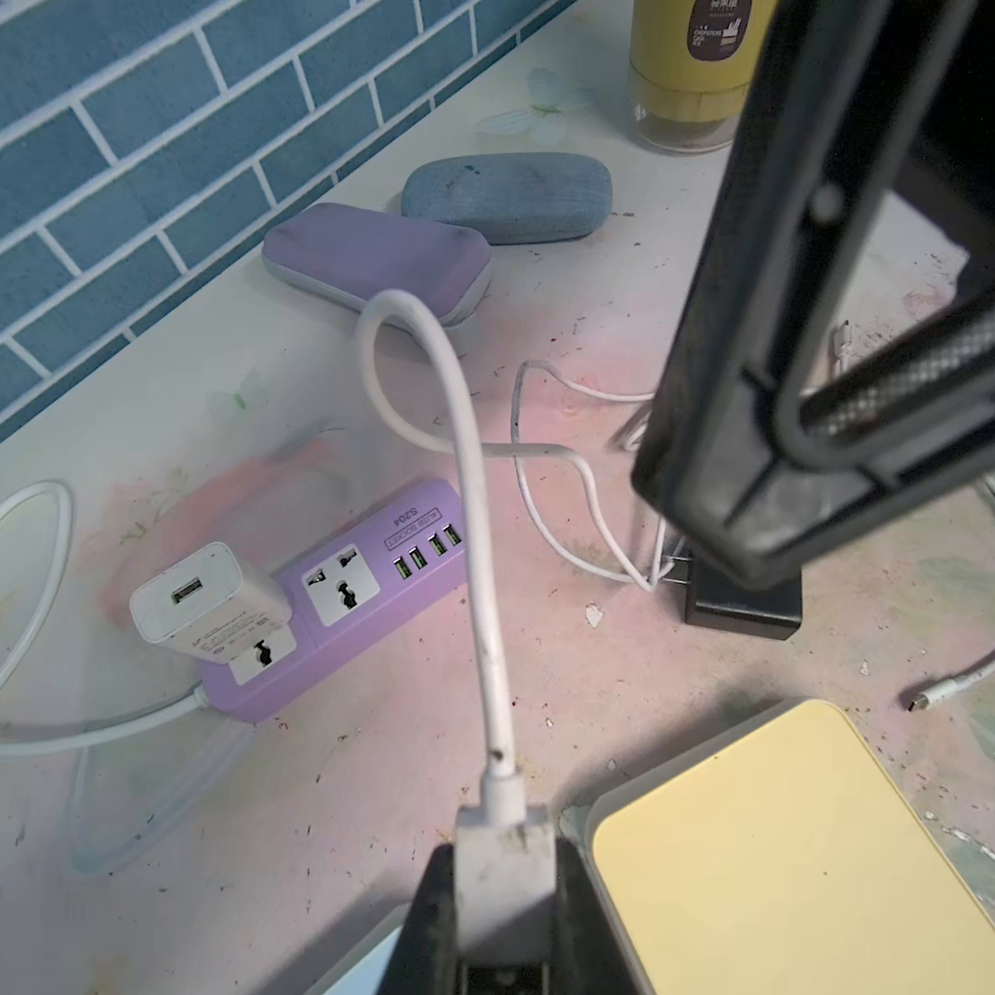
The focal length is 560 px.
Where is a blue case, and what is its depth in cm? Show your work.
Location: (517, 195)
Endpoints: (402, 204), (611, 193)
Apparent span = √((611 - 402)² + (204 - 193)²) = 209 px
True span ≈ 15.4 cm
Depth = focal length × true span / apparent span = 560 × 15.4 / 209 = 41.3 cm
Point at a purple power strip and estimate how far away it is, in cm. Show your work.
Location: (418, 523)
Endpoints: (302, 554), (368, 647)
Apparent span = √((368 - 302)² + (647 - 554)²) = 114 px
True span ≈ 5.8 cm
Depth = focal length × true span / apparent span = 560 × 5.8 / 114 = 28.5 cm
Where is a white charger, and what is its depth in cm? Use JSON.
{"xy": [208, 606], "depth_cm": 23.3}
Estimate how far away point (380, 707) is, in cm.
29.3
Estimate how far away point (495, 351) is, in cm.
38.5
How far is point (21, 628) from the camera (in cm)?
33.1
